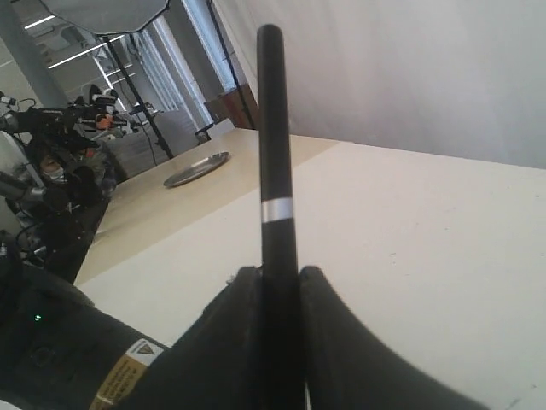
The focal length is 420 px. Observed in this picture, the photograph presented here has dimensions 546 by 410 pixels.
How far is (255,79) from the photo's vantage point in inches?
79.79

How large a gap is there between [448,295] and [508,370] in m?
0.092

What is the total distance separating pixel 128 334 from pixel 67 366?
0.109 feet

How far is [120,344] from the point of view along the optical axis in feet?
0.760

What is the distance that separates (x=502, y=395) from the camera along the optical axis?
25.7 cm

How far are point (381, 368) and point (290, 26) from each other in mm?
1353

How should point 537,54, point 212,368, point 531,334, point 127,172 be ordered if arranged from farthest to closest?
point 127,172
point 537,54
point 531,334
point 212,368

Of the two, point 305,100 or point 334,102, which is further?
point 305,100

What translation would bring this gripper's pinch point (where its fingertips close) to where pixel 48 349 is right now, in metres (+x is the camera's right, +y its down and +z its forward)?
(-0.121, 0.053, 0.106)

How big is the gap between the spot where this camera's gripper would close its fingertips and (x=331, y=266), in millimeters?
380

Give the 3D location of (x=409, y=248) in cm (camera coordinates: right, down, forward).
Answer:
(14.8, 6.6, 45.3)

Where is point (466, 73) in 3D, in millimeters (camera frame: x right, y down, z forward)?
(315, -183, 688)

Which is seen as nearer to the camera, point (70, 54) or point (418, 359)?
point (418, 359)

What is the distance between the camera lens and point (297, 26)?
1259mm

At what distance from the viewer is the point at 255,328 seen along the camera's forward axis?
0.290ft

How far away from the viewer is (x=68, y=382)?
0.218 m

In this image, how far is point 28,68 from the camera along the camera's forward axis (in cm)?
297.3

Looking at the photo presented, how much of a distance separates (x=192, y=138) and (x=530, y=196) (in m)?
2.963

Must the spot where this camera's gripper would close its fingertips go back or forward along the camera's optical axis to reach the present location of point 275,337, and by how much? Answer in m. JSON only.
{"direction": "back", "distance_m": 0.021}

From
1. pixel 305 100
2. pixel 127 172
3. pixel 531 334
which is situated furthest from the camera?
pixel 127 172

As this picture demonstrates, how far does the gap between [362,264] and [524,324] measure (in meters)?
0.184

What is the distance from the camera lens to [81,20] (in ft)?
7.231

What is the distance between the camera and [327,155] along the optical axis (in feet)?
3.148

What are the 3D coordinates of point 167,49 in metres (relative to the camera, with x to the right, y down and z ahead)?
(-1.033, -1.359, 4.171)

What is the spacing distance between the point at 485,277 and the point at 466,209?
0.422 ft

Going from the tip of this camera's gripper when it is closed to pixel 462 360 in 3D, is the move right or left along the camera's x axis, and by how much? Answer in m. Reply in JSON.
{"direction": "right", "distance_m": 0.130}

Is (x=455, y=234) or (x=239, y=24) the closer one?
(x=455, y=234)
